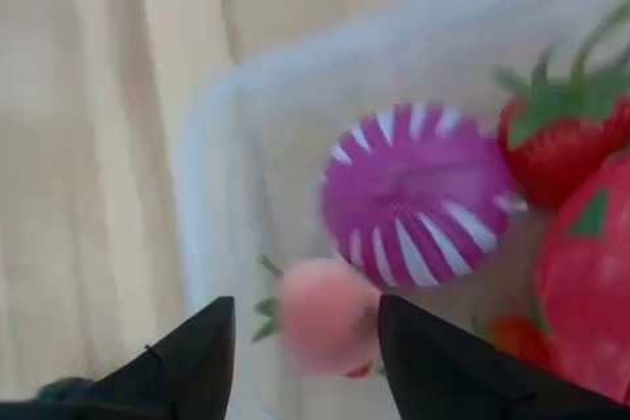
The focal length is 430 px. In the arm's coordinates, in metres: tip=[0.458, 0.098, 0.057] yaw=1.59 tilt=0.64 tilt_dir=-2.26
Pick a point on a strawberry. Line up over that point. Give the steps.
Strawberry: pixel (567, 126)
Spot straight below the gripper: (369, 295)
Gap right in the image: about 0.059 m
Gap up in the image: about 0.046 m
Image right, in the arm's axes = (cos(yaw), sin(yaw)) = (cos(1.59), sin(1.59)) = (-0.019, 1.000)
Image up, in the arm's axes = (-sin(yaw), cos(yaw)) = (-1.000, -0.019)
Move = gap right * image right + gap up * image up = 0.059 * (-0.019, 1.000) + 0.046 * (-1.000, -0.019) = (-0.047, 0.058) m
Goal = tip + move = (0.458, 0.098) + (-0.047, 0.058) = (0.411, 0.156) m
Distance to move = sqrt((-0.047)^2 + 0.058^2) = 0.075 m
Lined up before moving (within 0.02 m)? 0.075 >= 0.02, so no
